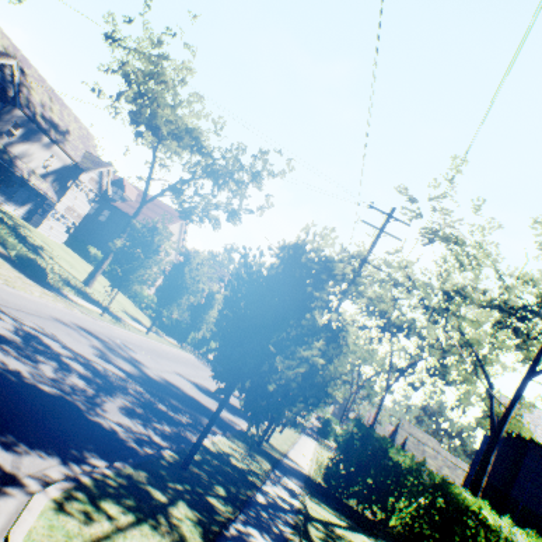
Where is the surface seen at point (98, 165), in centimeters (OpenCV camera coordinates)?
(-1657, -1014, 4090)

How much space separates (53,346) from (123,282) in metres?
11.6

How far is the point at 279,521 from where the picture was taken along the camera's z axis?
38.5 ft

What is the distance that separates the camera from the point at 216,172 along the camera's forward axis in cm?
3485

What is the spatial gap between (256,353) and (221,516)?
123 inches

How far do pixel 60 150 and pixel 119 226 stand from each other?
15.8m

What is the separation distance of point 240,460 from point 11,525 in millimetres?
10424

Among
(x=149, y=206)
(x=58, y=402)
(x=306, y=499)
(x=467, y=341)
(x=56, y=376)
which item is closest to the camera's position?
(x=58, y=402)

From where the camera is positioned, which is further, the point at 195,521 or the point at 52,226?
the point at 52,226

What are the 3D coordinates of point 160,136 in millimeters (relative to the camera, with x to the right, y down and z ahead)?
(-8965, -10888, 34355)

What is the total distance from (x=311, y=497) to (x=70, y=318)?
38.0ft

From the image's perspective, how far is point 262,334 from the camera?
9.82 meters

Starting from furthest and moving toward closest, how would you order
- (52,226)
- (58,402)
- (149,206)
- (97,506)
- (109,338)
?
(149,206)
(52,226)
(109,338)
(58,402)
(97,506)

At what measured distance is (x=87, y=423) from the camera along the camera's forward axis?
945 centimetres

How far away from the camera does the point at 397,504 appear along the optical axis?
21481 mm

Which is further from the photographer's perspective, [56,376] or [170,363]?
[170,363]

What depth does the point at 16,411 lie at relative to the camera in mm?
7774

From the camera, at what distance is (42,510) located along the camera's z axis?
5.62 metres

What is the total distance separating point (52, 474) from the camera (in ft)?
22.3

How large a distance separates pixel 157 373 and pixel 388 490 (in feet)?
35.5

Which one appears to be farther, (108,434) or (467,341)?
(467,341)

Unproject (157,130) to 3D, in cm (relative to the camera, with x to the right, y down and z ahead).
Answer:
(-945, -1166, 3526)

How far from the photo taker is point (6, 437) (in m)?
6.79
